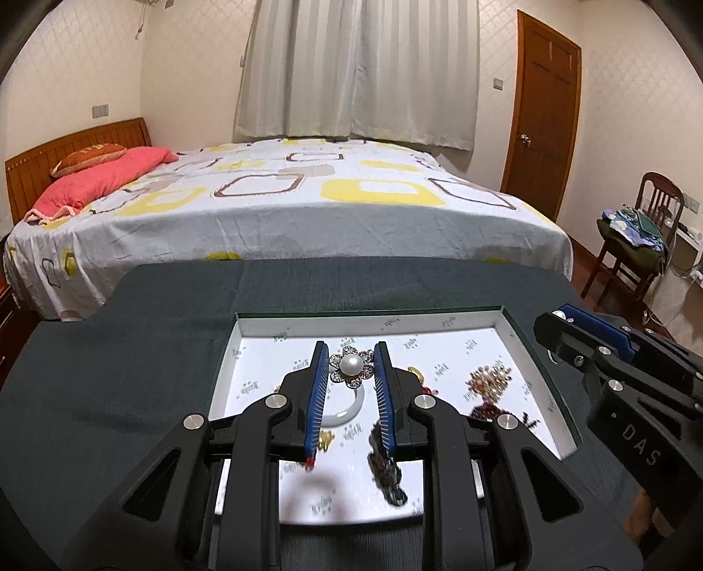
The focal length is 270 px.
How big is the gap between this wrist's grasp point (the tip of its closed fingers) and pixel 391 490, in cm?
13.2

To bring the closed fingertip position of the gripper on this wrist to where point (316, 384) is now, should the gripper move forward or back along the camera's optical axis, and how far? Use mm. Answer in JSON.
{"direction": "back", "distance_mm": 40}

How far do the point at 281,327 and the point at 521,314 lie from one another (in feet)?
1.165

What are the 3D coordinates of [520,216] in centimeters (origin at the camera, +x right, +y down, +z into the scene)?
(39.8, -16.0, 53.7)

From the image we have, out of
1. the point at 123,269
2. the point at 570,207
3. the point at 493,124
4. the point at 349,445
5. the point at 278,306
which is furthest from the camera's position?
the point at 570,207

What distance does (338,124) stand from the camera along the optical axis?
5.014 feet

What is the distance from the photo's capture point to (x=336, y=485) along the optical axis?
169mm

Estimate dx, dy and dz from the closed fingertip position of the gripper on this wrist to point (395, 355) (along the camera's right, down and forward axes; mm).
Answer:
(47, 43, 155)

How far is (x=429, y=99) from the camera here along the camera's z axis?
1.447 meters

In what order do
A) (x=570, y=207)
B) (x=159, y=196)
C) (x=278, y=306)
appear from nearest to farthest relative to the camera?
(x=278, y=306), (x=159, y=196), (x=570, y=207)

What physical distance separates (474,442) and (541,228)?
636 millimetres

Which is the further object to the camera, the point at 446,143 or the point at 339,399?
the point at 446,143

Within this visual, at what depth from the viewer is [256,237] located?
19.20 inches

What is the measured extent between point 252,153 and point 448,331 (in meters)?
1.217

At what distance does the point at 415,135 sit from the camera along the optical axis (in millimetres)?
1585

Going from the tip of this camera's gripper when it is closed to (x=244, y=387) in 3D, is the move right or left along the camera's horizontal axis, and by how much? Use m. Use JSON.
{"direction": "left", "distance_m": 0.106}

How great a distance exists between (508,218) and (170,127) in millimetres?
2208

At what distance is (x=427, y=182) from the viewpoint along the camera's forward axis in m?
0.703

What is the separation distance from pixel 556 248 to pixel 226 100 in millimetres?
2039

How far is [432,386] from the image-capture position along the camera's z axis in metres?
0.252

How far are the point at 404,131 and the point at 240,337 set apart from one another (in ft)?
5.703

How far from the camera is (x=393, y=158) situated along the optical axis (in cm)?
109.7

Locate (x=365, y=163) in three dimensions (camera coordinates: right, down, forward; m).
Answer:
(0.047, -0.422, 0.886)

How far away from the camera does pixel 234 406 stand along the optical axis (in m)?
0.220

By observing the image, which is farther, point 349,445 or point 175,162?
point 175,162

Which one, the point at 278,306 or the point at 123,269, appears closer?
the point at 278,306

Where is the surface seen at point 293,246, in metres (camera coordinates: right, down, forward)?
(-0.109, -0.070, 0.495)
